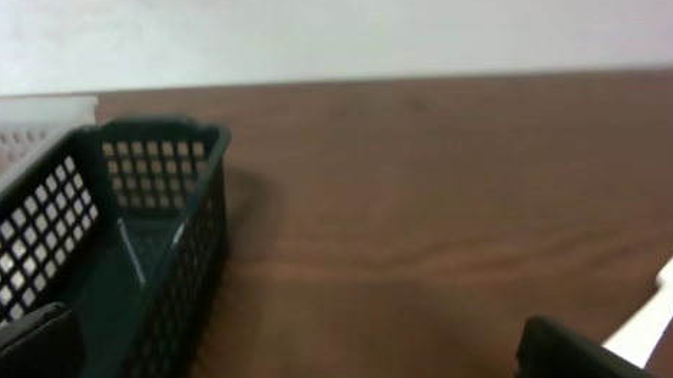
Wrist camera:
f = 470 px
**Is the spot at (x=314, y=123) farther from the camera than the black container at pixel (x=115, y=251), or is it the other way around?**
The more distant is the spot at (x=314, y=123).

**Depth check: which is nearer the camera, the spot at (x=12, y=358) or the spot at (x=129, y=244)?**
I'd say the spot at (x=12, y=358).

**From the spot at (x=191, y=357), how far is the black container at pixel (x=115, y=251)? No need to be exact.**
About 13 cm apart.

